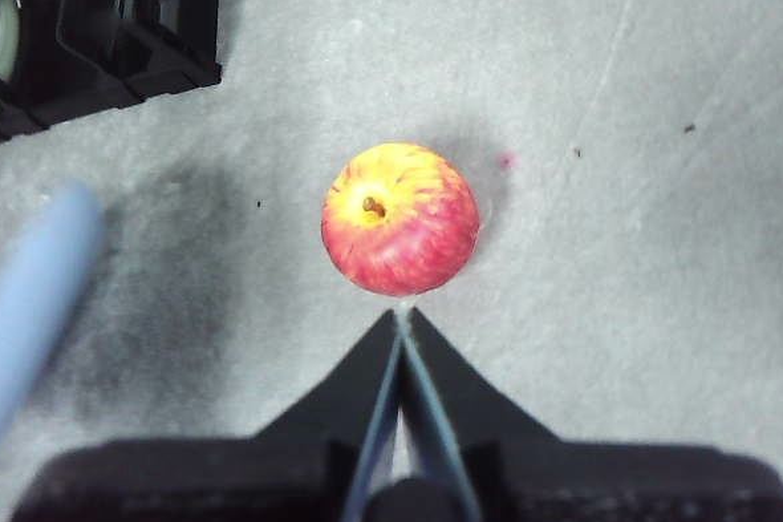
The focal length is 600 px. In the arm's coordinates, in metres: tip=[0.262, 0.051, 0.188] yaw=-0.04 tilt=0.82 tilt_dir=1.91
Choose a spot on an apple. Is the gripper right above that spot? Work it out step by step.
Apple: pixel (401, 215)
Where the gripper would land: (537, 390)
Offset right in the picture ~ -0.045 m
Offset up in the picture ~ 0.070 m
Picture right, in the arm's axes = (cos(yaw), sin(yaw)) = (cos(-0.04), sin(-0.04)) = (0.999, -0.040)
Picture up, in the arm's axes = (-sin(yaw), cos(yaw)) = (0.040, 0.999)
Move = offset right * picture right + offset up * picture up = -0.045 * (0.999, -0.040) + 0.070 * (0.040, 0.999) = (-0.042, 0.072) m
New position = tip + move = (0.262, 0.051) + (-0.042, 0.072) = (0.220, 0.123) m
Length of the move = sqrt((-0.042)**2 + 0.072**2) = 0.083 m
Lined up (within 0.02 m)? 0.083 >= 0.02, so no
